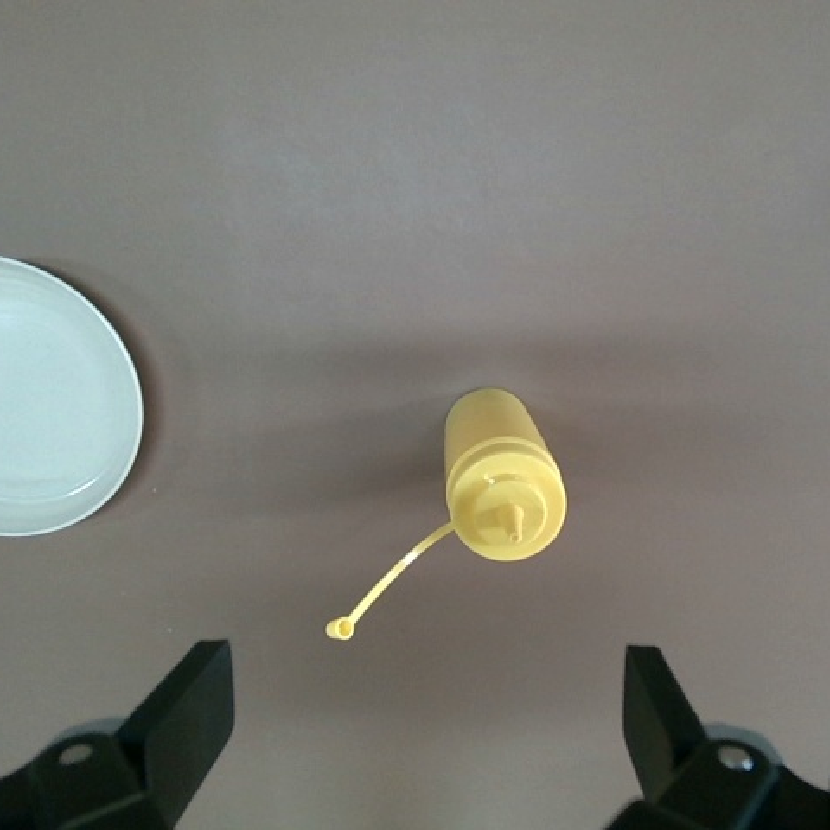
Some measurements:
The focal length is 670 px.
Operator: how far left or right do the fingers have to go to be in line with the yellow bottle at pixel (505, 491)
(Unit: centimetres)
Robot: right 2.6
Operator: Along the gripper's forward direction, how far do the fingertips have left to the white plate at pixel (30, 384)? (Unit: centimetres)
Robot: 32.2
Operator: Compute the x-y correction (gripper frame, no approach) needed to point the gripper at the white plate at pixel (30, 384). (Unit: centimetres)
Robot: left 30.7, up 4.7
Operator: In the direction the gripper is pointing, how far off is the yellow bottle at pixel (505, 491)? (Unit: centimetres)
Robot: 17.5
